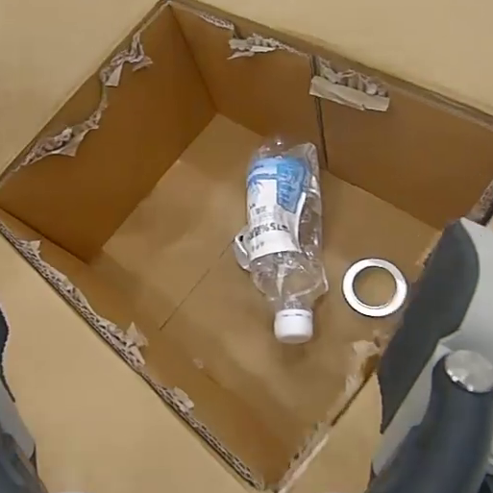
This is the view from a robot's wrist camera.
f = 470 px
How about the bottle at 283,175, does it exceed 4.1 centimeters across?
yep

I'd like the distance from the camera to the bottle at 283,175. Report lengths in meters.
0.395 meters, roughly.

